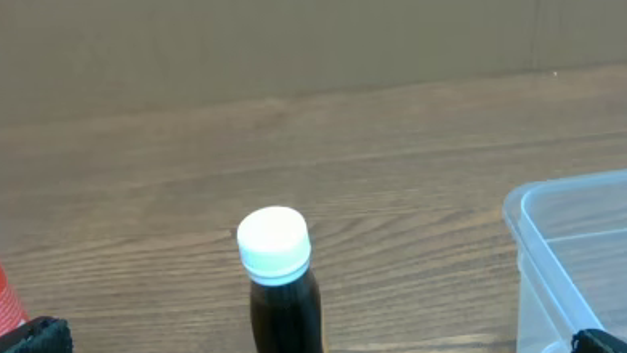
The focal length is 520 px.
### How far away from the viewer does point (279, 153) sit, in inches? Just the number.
19.9

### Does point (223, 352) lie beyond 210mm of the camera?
Yes

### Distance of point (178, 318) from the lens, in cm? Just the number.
33.4

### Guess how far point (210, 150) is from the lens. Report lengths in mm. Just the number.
529

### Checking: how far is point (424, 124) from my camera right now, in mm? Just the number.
519

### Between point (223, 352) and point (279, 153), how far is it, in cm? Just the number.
23.5

